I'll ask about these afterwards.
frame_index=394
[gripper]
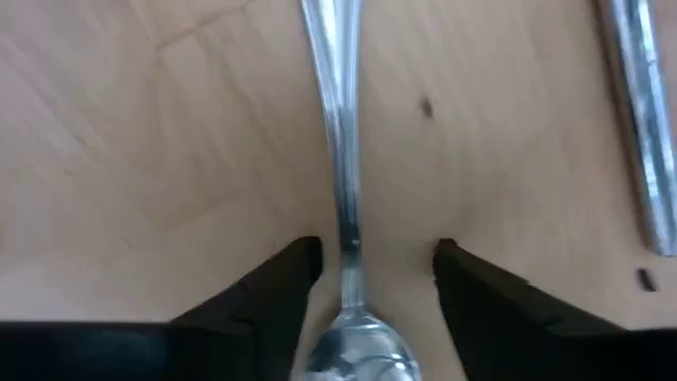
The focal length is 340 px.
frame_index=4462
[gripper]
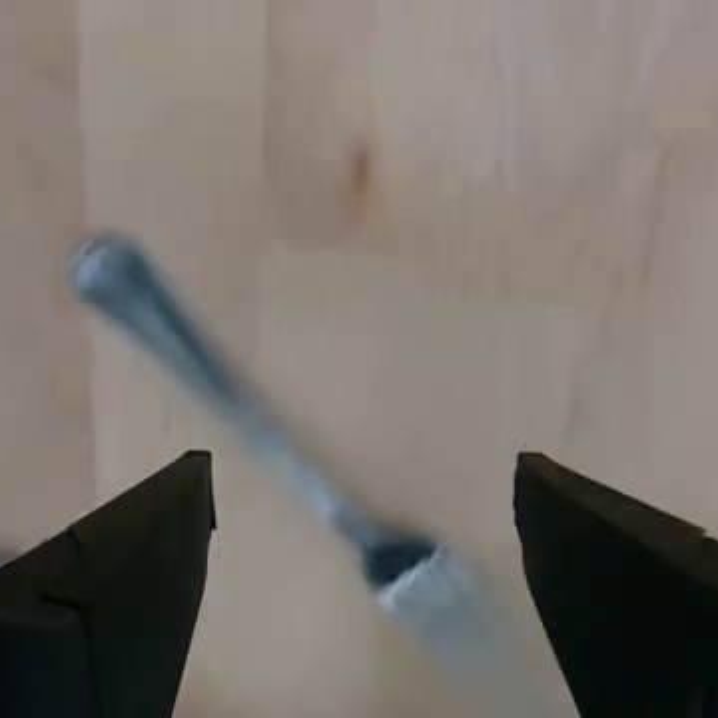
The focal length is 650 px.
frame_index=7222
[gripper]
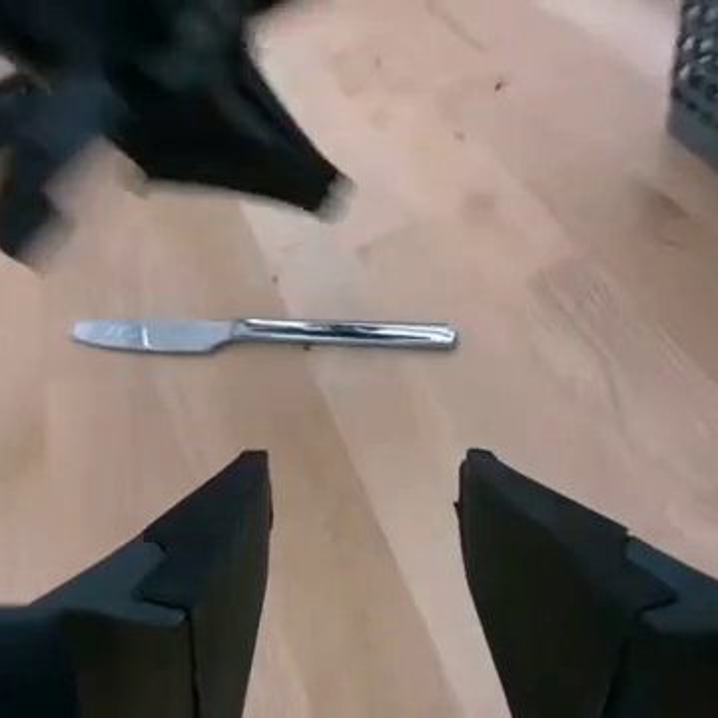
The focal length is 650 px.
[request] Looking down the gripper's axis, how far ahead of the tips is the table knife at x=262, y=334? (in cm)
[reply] 21.4 centimeters.
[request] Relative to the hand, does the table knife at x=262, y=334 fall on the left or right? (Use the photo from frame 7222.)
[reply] Left.
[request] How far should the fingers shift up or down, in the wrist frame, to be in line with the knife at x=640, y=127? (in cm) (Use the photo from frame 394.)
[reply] 4.1 centimeters up.
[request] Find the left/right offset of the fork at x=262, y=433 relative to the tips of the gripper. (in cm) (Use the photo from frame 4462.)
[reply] 2.4 centimeters to the left.
